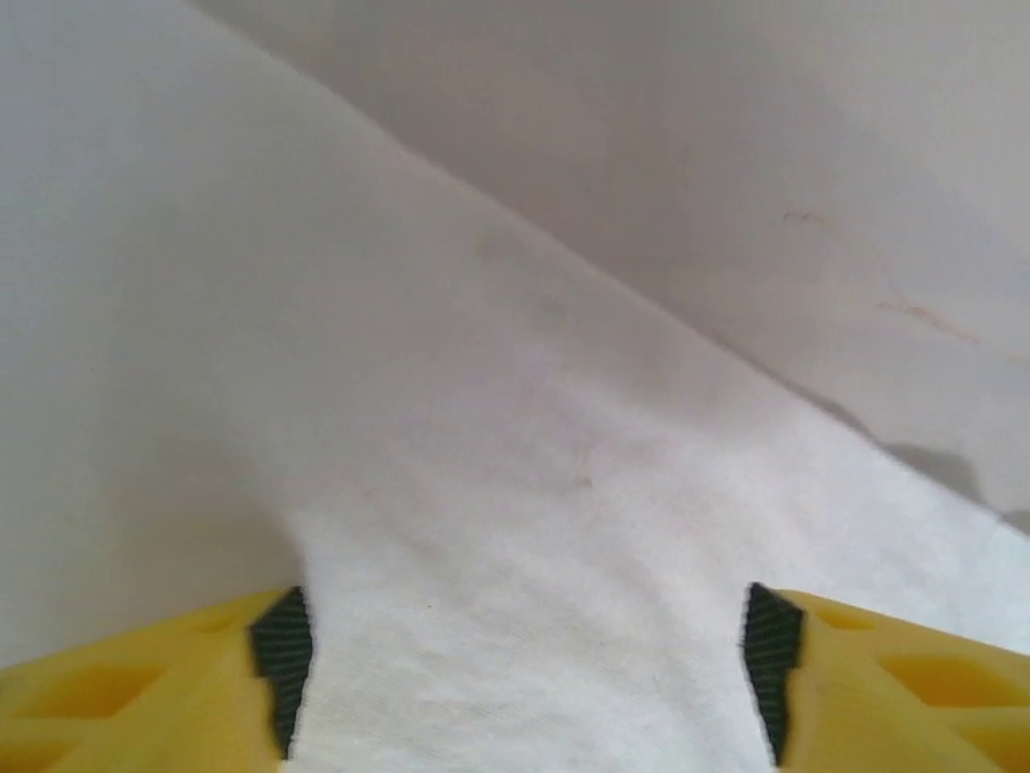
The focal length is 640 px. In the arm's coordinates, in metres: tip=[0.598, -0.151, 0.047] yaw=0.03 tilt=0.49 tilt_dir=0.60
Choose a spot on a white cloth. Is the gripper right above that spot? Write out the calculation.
White cloth: at (531, 490)
Spot straight below the gripper: (484, 570)
Error right in the image ≈ 0.008 m
Error up in the image ≈ 0.013 m
Image right, in the arm's axes = (cos(yaw), sin(yaw)) = (cos(0.03), sin(0.03)) = (1.000, 0.030)
Image up, in the arm's axes = (-sin(yaw), cos(yaw)) = (-0.030, 1.000)
Move = error right × image right + error up × image up = 0.008 × (1.000, 0.030) + 0.013 × (-0.030, 1.000) = (0.008, 0.013) m
Goal = tip + move = (0.598, -0.151) + (0.008, 0.013) = (0.606, -0.138) m
Length of the move = √(0.008² + 0.013²) = 0.015 m
Lined up (within 0.02 m)? 0.015 < 0.02, so yes
